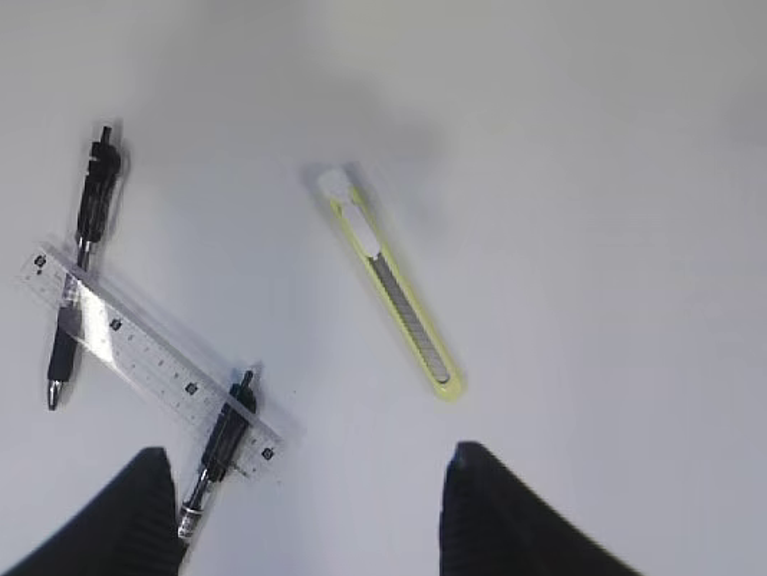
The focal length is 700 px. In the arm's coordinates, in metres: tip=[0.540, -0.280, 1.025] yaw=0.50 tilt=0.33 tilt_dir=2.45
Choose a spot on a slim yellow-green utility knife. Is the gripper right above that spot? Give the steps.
Slim yellow-green utility knife: pixel (344, 197)
Where the gripper would land: (351, 311)
Error right in the image ≈ -0.004 m
Error up in the image ≈ 0.056 m
Image right, in the arm's axes = (cos(yaw), sin(yaw)) = (cos(0.50), sin(0.50)) = (0.878, 0.479)
Image up, in the arm's axes = (-sin(yaw), cos(yaw)) = (-0.479, 0.878)
Move = error right · image right + error up · image up = -0.004 · (0.878, 0.479) + 0.056 · (-0.479, 0.878) = (-0.030, 0.047) m
Target = tip + move = (0.540, -0.280) + (-0.030, 0.047) = (0.510, -0.233) m
Length of the move = √((-0.030)² + 0.047²) = 0.056 m
Lined up (within 0.02 m)? 0.056 ≥ 0.02, so no
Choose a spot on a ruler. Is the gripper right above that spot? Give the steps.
Ruler: pixel (117, 333)
Where the gripper would land: (351, 311)
Error right in the image ≈ -0.117 m
Error up in the image ≈ -0.011 m
Image right, in the arm's axes = (cos(yaw), sin(yaw)) = (cos(0.50), sin(0.50)) = (0.878, 0.479)
Image up, in the arm's axes = (-sin(yaw), cos(yaw)) = (-0.479, 0.878)
Move = error right · image right + error up · image up = -0.117 · (0.878, 0.479) + (-0.011) · (-0.479, 0.878) = (-0.097, -0.066) m
Target = tip + move = (0.540, -0.280) + (-0.097, -0.066) = (0.443, -0.346) m
Length of the move = √((-0.097)² + (-0.066)²) = 0.117 m
Lined up (within 0.02 m)? 0.117 ≥ 0.02, so no
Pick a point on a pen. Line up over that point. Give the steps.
Pen: pixel (104, 164)
Where the gripper would land: (351, 311)
Error right in the image ≈ -0.124 m
Error up in the image ≈ 0.073 m
Image right, in the arm's axes = (cos(yaw), sin(yaw)) = (cos(0.50), sin(0.50)) = (0.878, 0.479)
Image up, in the arm's axes = (-sin(yaw), cos(yaw)) = (-0.479, 0.878)
Move = error right · image right + error up · image up = -0.124 · (0.878, 0.479) + 0.073 · (-0.479, 0.878) = (-0.144, 0.005) m
Target = tip + move = (0.540, -0.280) + (-0.144, 0.005) = (0.396, -0.275) m
Length of the move = √((-0.144)² + 0.005²) = 0.144 m
Lined up before moving (within 0.02 m)? 0.144 ≥ 0.02, so no
